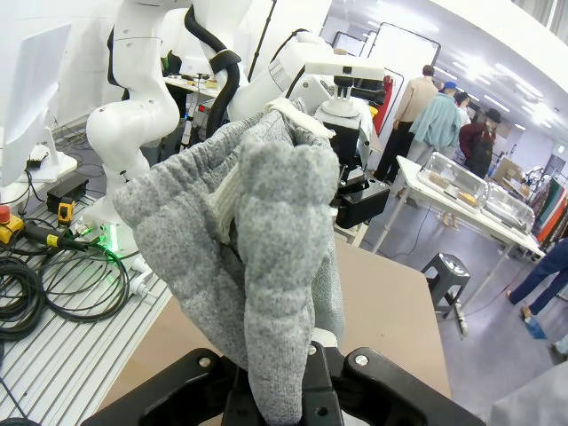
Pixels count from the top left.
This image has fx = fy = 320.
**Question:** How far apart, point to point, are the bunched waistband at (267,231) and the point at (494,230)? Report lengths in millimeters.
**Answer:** roughly 2072mm

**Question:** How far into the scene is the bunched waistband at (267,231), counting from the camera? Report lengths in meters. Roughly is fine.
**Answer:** roughly 0.07m

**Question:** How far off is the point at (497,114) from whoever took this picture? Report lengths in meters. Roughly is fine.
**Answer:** roughly 3.19m

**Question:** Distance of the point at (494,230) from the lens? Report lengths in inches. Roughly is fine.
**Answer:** roughly 66in

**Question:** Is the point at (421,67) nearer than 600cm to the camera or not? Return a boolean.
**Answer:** true

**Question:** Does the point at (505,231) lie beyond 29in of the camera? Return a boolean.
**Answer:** true

